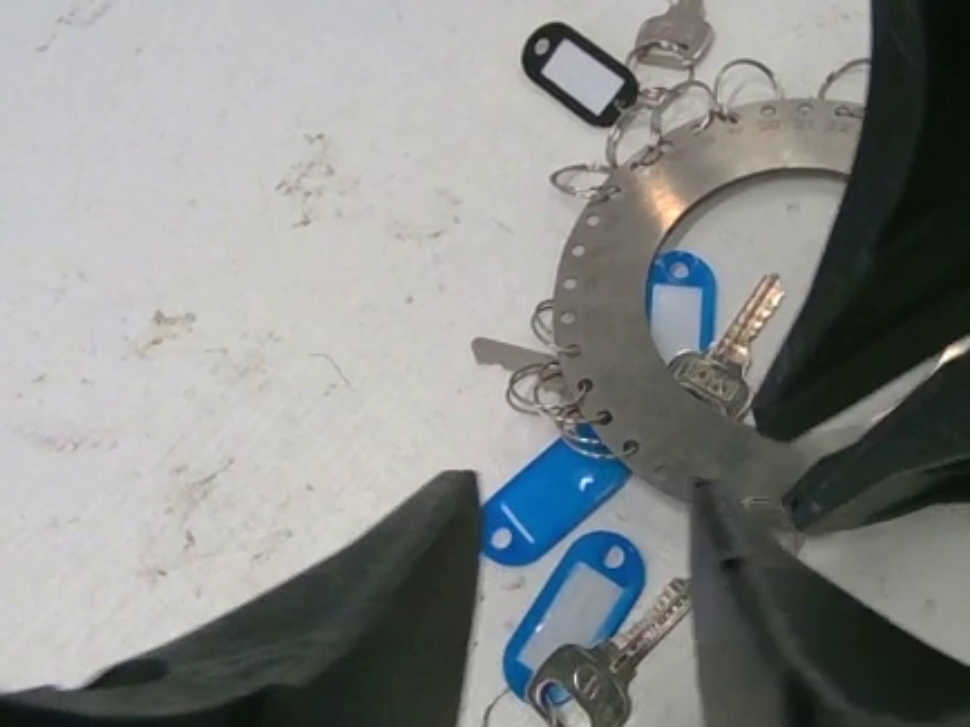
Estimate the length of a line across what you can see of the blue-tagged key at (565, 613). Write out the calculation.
Actual span ≈ 2.0 cm
Edges: (540, 596), (605, 639)
Span in pixels = √((605 − 540)² + (639 − 596)²) = 78 px
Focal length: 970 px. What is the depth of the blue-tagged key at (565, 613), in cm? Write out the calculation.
Depth = focal length × actual span / span in pixels = 970 × 2.0 / 78 = 24.9 cm
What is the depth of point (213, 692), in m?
0.066
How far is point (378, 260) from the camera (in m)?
0.309
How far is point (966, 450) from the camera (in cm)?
16.0
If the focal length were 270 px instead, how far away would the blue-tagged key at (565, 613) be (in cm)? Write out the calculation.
Depth = focal length × actual span / span in pixels = 270 × 2.0 / 78 = 6.9 cm
